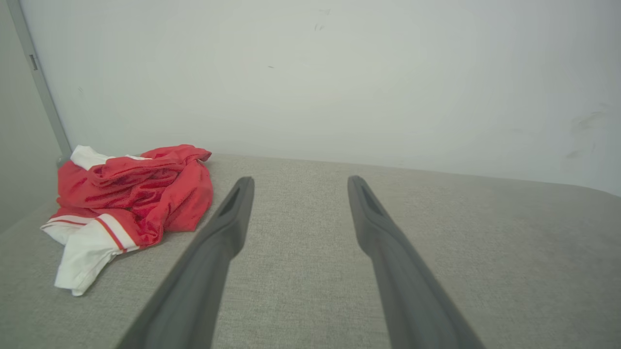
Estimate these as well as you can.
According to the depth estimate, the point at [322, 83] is 576 mm from the camera.
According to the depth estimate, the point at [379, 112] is 602 mm from the camera.
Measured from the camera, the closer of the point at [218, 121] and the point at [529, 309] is the point at [529, 309].
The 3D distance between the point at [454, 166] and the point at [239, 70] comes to 627 mm.
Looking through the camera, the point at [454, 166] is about 660 mm away.
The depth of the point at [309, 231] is 291 mm.
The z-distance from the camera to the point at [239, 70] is 572 mm.
